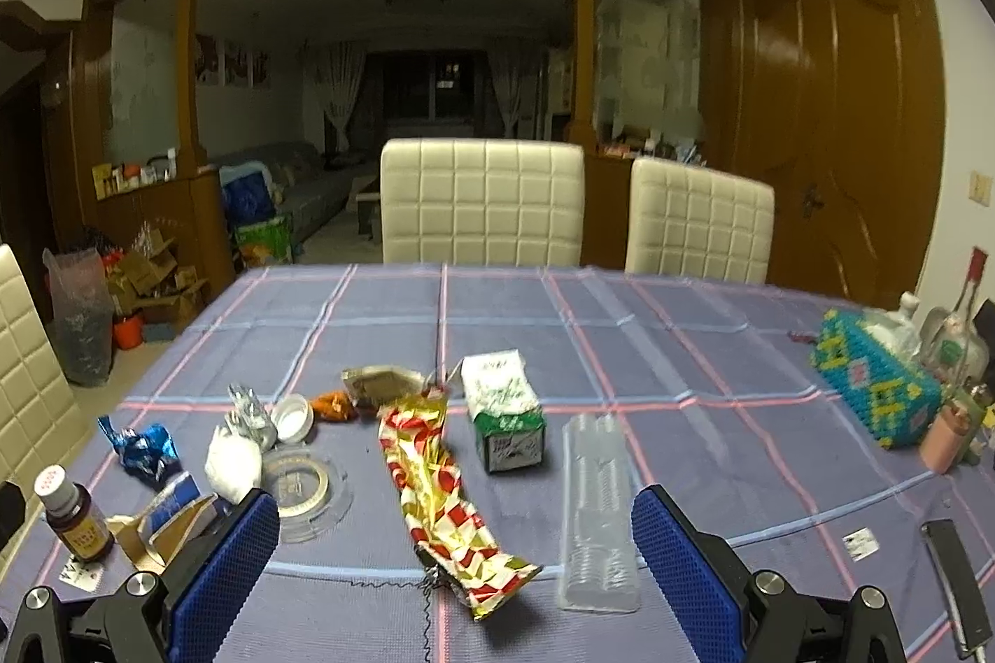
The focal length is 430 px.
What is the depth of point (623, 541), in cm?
23.7
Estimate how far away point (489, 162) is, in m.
0.753
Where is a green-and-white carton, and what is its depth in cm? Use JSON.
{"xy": [504, 408], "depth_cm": 32.5}
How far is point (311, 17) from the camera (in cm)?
347.3
